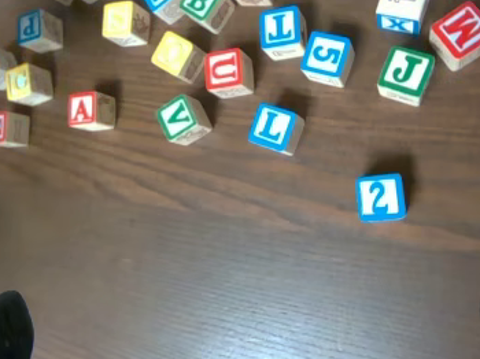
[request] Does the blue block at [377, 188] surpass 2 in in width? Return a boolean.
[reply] false
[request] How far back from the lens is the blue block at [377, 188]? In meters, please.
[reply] 0.298 m
